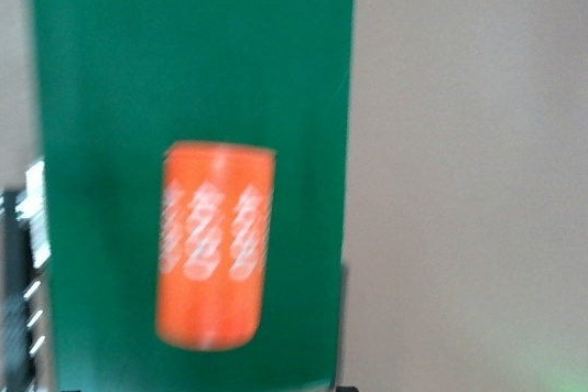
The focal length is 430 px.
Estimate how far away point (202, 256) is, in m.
0.181
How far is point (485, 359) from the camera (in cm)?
36.2
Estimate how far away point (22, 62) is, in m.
0.239
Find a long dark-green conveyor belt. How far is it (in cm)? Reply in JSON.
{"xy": [193, 79], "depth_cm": 19.5}
